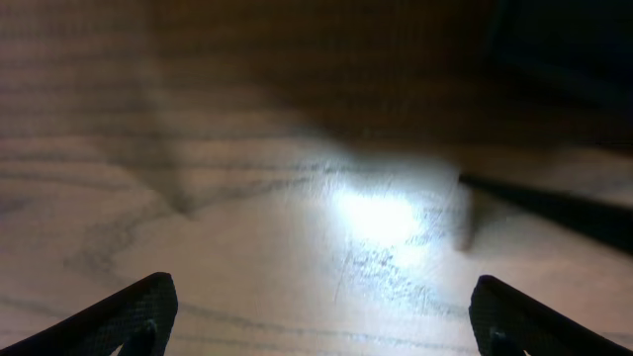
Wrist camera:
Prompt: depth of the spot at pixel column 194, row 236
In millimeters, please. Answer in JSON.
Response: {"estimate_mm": 114}

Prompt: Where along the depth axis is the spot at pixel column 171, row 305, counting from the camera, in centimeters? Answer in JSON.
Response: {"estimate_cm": 9.7}

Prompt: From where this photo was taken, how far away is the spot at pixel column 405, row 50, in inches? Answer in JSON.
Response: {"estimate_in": 3.0}

